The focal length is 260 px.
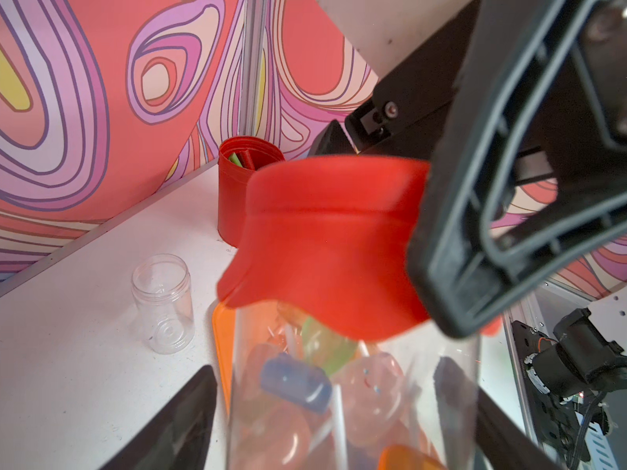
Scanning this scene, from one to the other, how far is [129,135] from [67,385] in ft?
1.16

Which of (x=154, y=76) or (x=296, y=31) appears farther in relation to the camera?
(x=296, y=31)

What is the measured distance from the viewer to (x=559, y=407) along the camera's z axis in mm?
404

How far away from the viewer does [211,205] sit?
54.0 centimetres

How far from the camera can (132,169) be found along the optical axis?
47.9cm

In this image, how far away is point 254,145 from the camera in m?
0.46

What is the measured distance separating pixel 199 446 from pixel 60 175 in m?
0.46

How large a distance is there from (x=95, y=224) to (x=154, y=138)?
0.17 m

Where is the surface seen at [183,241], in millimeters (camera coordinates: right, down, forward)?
(-226, 10, 459)

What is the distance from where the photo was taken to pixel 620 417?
429 millimetres

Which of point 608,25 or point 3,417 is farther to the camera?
point 3,417

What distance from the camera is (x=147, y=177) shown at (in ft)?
1.70

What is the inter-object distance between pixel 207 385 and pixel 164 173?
1.861 feet

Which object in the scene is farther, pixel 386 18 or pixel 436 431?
pixel 386 18

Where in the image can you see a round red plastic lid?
(326,243)

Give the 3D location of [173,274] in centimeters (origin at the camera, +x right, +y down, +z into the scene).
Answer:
(-15.2, 4.0, 28.7)

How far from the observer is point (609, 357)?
13.08 inches

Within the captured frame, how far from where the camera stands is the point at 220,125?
26.10 inches
